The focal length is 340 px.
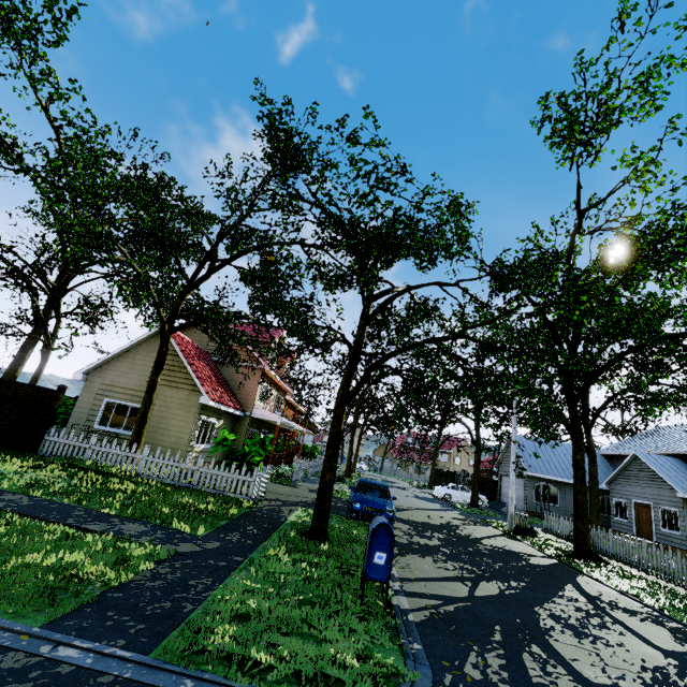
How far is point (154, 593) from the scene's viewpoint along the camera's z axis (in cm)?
474

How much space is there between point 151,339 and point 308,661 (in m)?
16.9

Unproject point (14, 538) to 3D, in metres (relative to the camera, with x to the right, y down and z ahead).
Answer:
(-5.22, 3.09, 5.45)

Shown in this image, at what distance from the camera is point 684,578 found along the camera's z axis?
510 inches

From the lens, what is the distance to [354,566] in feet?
25.0

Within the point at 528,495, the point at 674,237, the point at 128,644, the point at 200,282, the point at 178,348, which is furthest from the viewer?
the point at 528,495

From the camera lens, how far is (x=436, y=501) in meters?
27.7

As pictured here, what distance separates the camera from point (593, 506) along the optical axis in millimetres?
20266

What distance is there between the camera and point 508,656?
16.2 ft

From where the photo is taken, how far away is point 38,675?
301 cm

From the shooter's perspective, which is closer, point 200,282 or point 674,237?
point 674,237

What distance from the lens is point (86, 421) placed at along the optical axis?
16266 millimetres

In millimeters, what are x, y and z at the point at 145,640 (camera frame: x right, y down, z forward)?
(-2152, 3225, 3732)

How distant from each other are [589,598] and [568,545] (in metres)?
9.63

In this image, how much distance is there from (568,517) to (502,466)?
6.75m

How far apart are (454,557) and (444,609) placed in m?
4.56

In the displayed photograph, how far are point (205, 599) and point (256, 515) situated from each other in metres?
5.61

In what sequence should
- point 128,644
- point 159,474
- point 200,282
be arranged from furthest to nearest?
point 200,282
point 159,474
point 128,644

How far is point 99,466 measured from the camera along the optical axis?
1183 centimetres

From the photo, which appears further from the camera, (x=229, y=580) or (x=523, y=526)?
(x=523, y=526)

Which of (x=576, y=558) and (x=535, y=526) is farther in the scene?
(x=535, y=526)

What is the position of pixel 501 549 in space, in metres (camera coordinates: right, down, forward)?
(6.00, 7.79, 13.02)

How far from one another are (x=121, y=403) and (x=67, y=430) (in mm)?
2696
